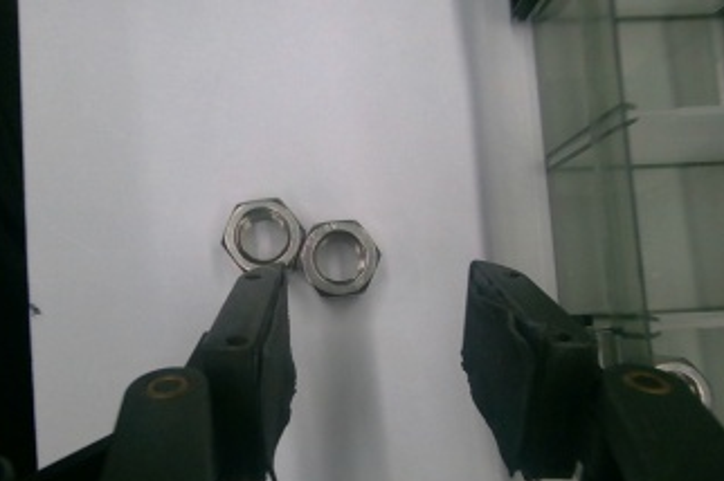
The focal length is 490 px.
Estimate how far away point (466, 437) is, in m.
0.15
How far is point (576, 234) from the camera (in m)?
0.15
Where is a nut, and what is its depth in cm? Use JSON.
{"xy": [331, 286], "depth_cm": 13.5}
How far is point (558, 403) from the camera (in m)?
0.07
